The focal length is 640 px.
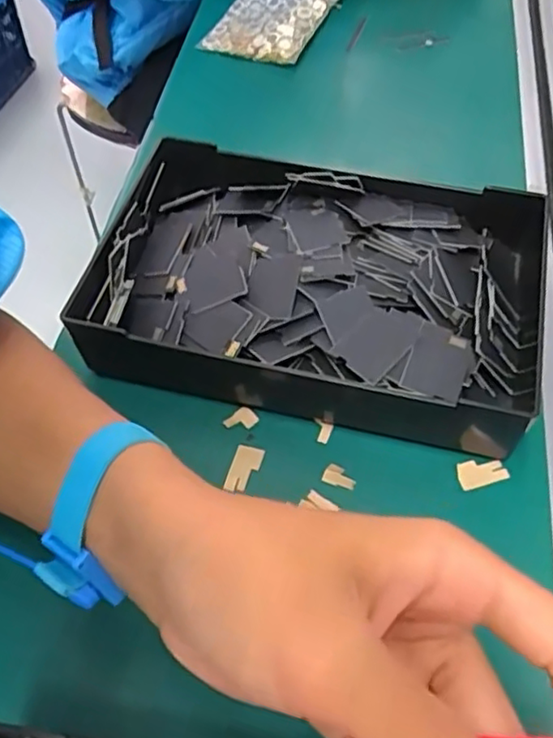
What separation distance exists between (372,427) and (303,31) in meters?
0.39

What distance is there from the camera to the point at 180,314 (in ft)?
1.19

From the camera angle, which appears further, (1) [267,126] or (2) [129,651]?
(1) [267,126]

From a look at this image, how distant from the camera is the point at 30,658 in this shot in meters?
0.32

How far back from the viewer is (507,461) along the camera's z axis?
1.156 feet

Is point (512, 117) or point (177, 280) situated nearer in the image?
point (177, 280)

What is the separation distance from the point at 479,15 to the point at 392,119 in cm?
15.0

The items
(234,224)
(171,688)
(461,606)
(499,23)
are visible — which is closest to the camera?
(461,606)

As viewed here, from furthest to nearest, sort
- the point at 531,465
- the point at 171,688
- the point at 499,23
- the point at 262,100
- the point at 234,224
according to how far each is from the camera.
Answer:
the point at 262,100, the point at 499,23, the point at 234,224, the point at 531,465, the point at 171,688

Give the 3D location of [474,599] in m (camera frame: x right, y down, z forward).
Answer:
(0.059, 0.068, 0.189)

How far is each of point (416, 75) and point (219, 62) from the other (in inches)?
10.44

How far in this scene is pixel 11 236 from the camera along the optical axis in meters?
0.34

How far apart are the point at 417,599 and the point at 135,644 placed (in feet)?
0.61

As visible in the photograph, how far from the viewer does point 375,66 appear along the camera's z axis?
0.63 metres

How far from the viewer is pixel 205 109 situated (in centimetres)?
83.2

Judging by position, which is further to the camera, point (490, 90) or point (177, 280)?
point (490, 90)

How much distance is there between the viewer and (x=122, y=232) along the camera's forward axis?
38.6 centimetres

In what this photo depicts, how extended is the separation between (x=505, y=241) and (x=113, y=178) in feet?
3.01

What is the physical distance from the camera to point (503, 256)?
1.408 feet

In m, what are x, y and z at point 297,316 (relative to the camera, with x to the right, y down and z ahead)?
(0.012, -0.029, 0.350)

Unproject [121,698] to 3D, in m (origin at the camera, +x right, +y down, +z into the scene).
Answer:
(-0.074, 0.157, 0.311)

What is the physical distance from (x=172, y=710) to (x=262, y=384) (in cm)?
17.1

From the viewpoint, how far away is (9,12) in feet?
5.60
